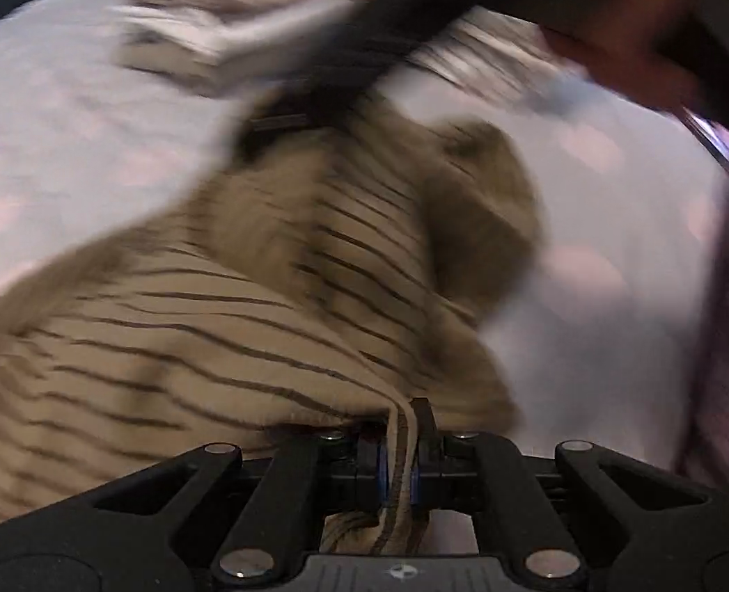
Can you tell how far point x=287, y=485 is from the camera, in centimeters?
8.2 cm
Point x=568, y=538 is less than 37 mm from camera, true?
no
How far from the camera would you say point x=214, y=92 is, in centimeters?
54.3 cm
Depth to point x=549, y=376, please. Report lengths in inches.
11.5 in
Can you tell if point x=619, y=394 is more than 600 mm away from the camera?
no
